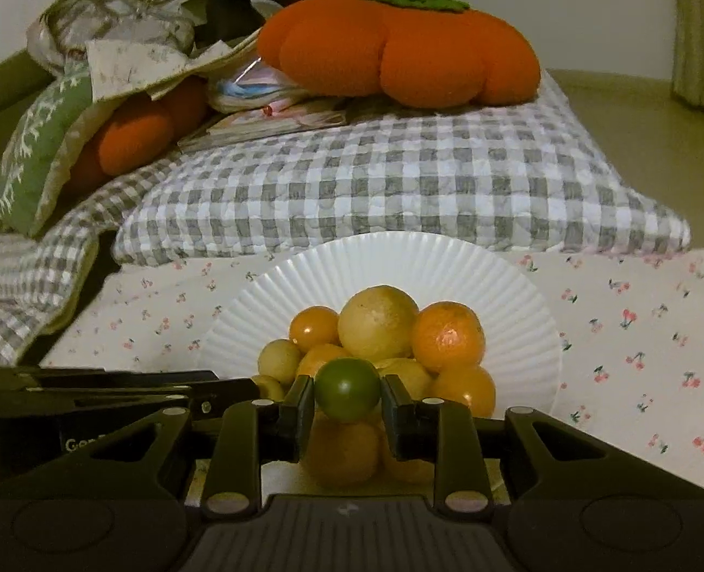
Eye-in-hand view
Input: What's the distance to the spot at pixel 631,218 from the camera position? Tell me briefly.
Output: From where the picture was taken, the spot at pixel 631,218 is about 27.8 cm away.
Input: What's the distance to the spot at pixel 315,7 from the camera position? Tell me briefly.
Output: From where the picture was taken, the spot at pixel 315,7 is about 41.8 cm away.
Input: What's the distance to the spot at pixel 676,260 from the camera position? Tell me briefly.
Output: From where the picture was taken, the spot at pixel 676,260 is about 26.1 cm away.
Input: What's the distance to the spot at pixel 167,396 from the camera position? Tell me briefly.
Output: From where the picture was taken, the spot at pixel 167,396 is about 13.4 cm away.
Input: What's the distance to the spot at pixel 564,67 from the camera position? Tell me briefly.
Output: From where the picture was taken, the spot at pixel 564,67 is about 171.4 cm away.
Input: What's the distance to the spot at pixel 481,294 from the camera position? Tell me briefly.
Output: From where the picture was taken, the spot at pixel 481,294 is about 25.0 cm away.
